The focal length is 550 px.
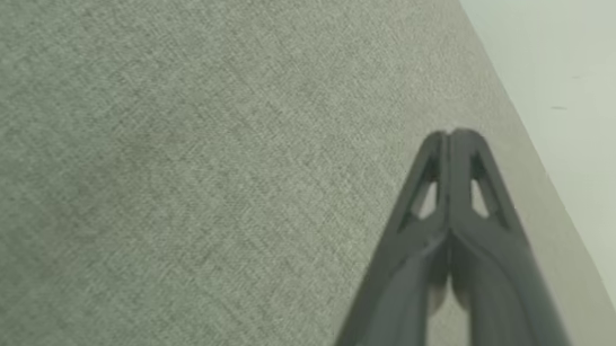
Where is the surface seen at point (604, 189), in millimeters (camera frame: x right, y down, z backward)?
(381, 25, -653)

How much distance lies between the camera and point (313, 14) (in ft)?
0.86

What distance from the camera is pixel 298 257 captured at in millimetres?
213

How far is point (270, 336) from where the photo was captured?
19.6cm

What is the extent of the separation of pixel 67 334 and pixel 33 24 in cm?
8.3

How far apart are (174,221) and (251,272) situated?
0.03 m

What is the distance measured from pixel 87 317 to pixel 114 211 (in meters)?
0.03

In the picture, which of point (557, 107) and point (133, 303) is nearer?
point (133, 303)

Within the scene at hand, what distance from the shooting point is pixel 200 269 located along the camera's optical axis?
0.603 feet

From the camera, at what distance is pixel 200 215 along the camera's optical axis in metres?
0.19

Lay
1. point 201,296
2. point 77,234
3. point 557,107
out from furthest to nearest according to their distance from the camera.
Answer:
point 557,107 > point 201,296 > point 77,234

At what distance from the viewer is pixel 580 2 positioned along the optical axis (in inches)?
21.16

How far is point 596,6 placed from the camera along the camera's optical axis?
0.53 metres

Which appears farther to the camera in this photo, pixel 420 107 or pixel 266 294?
pixel 420 107

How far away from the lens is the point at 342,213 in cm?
23.6

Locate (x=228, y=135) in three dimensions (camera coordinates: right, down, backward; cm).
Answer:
(-2.7, -1.3, -20.4)

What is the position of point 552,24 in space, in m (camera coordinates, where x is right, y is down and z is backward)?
(0.269, -0.167, -0.562)

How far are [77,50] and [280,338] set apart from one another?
11.1 cm

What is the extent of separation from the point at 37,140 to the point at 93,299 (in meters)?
0.04

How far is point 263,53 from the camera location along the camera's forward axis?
229 mm

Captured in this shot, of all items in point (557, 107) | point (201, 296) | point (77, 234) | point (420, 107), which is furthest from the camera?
point (557, 107)

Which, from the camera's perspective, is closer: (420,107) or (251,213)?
(251,213)
